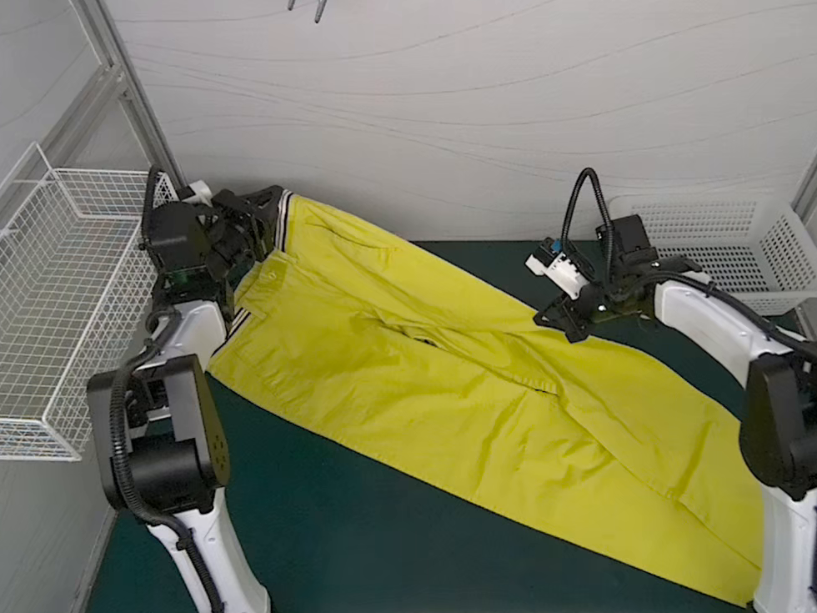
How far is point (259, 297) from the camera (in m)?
1.060
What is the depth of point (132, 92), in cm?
96.8
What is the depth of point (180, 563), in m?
0.581
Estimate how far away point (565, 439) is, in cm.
96.3
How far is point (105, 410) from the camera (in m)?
0.530
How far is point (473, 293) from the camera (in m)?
0.949
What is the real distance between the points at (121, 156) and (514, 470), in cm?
80.8
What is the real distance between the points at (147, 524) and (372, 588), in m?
0.374
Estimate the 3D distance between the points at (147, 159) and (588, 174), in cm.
77.0
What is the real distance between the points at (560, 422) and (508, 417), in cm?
8.4
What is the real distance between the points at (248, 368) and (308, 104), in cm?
45.8
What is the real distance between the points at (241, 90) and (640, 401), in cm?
83.7
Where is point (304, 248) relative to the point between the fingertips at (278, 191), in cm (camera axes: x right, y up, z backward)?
3.2, -8.3, -2.8
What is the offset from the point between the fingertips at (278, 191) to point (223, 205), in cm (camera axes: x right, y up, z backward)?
-4.4, -3.6, 9.3
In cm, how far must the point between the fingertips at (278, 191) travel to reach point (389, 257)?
19.2
